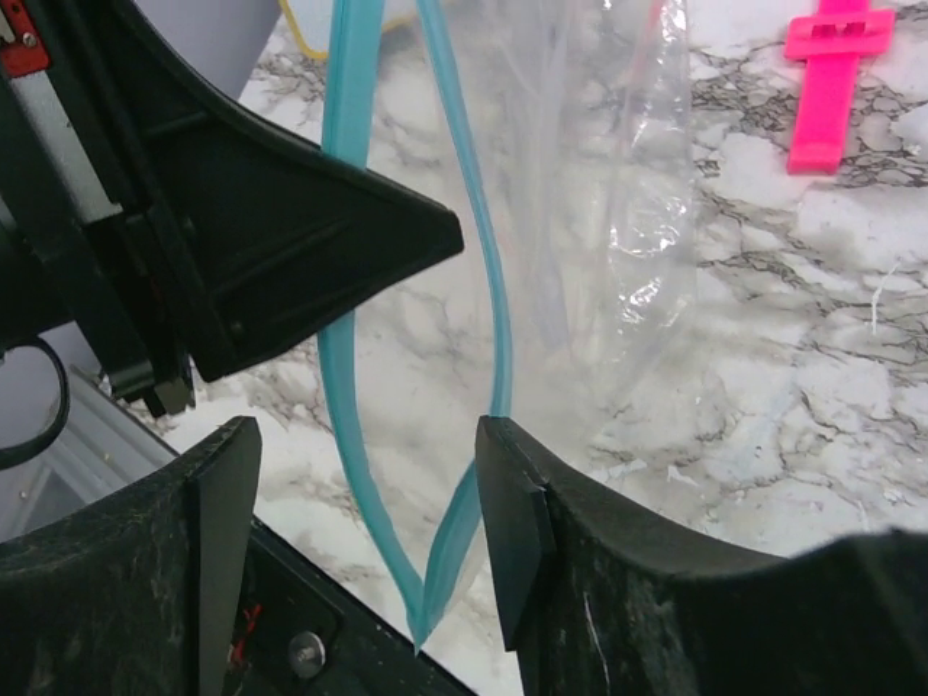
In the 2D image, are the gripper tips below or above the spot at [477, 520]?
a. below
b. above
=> b.
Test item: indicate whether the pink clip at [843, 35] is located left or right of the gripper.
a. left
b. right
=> b.
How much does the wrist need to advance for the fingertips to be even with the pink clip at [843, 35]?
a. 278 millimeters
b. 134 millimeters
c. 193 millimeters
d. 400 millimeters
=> a.
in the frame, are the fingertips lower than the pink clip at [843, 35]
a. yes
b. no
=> a.
